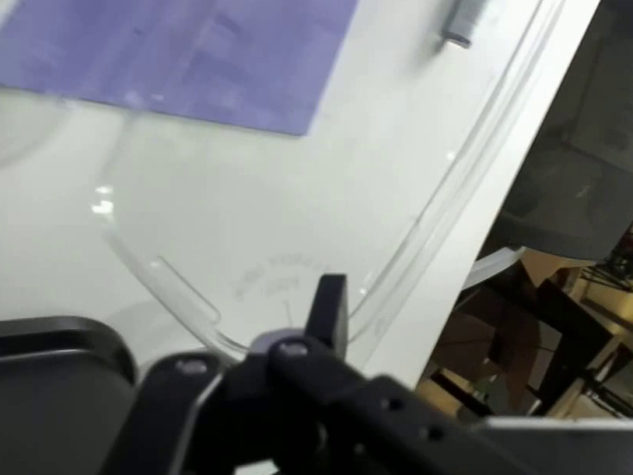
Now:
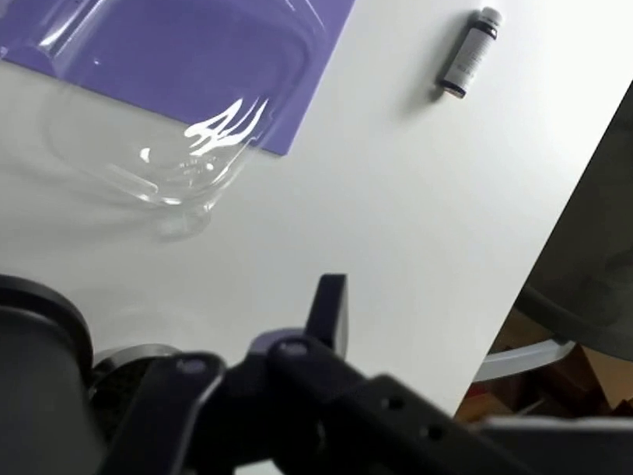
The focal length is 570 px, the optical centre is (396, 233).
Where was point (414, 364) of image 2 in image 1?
[410, 301]
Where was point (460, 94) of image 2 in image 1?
[465, 44]
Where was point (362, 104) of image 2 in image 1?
[376, 69]
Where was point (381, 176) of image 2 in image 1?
[390, 137]
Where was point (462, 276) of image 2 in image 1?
[452, 214]
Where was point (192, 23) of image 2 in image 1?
[219, 14]
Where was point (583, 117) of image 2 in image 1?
[558, 44]
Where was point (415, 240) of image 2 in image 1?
[416, 191]
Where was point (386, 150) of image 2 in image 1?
[395, 110]
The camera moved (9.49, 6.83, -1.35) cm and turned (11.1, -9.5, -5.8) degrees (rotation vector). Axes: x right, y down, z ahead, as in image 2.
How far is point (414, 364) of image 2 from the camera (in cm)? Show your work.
Same point in image 1: (410, 301)
Lens distortion: small
With the camera's turn undone = (410, 301) rotated by (-11.1, 9.5, 5.8) degrees = (495, 426)
Shift in x = 495 - 414 = 81 px
Pixels from centre = 495 - 396 = 99 px
Depth = (focal length * move right - pixels from centre * move ahead) / shift = (570 * 9.49 - 99 * (-1.35)) / 81 = (5409.3 - (-133.65)) / 81 = 5542.95 / 81 = 68.4 cm
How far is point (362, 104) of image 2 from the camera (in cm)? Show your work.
Same point in image 1: (376, 69)
Lens distortion: small
With the camera's turn undone = (376, 69) rotated by (-11.1, 9.5, 5.8) degrees = (481, 186)
Shift in x = 481 - 362 = 119 px
Pixels from centre = 481 - 396 = 85 px
Depth = (focal length * move right - pixels from centre * move ahead) / shift = (570 * 9.49 - 85 * (-1.35)) / 119 = (5409.3 - (-114.75)) / 119 = 5524.05 / 119 = 46.4 cm
